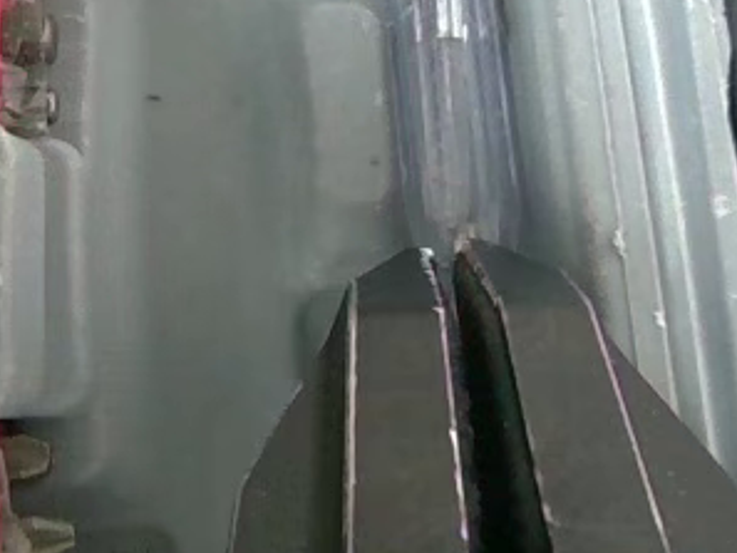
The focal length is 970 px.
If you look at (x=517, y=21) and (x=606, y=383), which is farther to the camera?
(x=517, y=21)

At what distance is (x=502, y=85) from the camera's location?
0.106m

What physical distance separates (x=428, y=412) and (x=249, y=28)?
6.1 cm

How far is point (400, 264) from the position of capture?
9.2 cm

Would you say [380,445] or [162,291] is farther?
[162,291]

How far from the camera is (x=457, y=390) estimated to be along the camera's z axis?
0.070 m

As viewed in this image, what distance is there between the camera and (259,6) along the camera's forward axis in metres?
0.113

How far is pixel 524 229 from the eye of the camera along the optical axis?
0.106 m

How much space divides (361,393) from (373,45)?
5.6 centimetres

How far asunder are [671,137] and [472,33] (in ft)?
0.079

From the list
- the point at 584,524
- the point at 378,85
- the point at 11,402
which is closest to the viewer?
the point at 584,524

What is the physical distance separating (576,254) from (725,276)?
15mm

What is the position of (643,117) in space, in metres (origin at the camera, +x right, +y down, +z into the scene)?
(0.029, -0.017, 0.102)

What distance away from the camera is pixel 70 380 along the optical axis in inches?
3.84

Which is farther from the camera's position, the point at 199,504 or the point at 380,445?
the point at 199,504

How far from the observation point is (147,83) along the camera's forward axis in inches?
4.24

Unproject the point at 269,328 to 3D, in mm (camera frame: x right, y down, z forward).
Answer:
(-11, 6, 107)

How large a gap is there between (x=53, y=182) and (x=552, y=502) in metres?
0.063

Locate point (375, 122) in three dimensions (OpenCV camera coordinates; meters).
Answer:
(0.001, -0.018, 0.111)

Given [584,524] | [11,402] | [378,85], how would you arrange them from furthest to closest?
1. [378,85]
2. [11,402]
3. [584,524]

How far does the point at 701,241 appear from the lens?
0.100m

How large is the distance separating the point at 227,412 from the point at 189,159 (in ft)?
0.092

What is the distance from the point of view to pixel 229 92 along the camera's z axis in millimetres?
110
